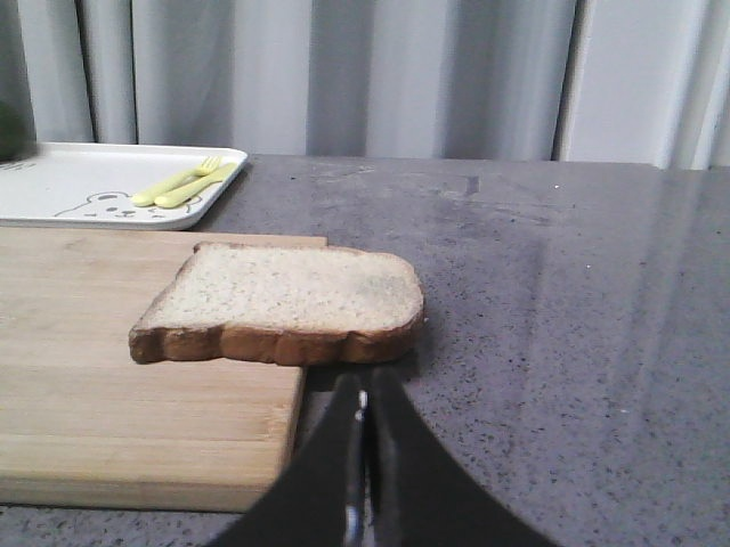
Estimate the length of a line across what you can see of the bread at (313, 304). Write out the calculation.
Actual size ~ 13.7 cm
Opposite edges: (152, 302), (424, 306)
Size in the image = sqrt((424 - 152)**2 + (306 - 302)**2) = 272 px
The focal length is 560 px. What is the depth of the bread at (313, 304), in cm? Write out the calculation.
Depth = focal length * actual size / size in the image = 560 * 13.7 / 272 = 28.2 cm
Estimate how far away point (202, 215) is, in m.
0.483
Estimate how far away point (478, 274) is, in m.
0.404
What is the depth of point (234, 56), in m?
0.737
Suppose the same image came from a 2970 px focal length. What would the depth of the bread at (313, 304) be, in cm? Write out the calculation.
Depth = focal length * actual size / size in the image = 2970 * 13.7 / 272 = 149.6 cm
